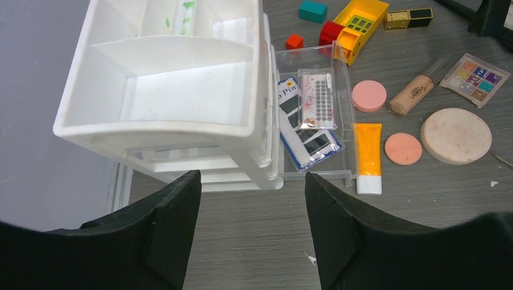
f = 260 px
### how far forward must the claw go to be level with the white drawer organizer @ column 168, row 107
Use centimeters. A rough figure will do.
13

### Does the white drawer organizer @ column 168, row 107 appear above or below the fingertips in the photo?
above

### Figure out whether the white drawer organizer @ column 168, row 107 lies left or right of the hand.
left

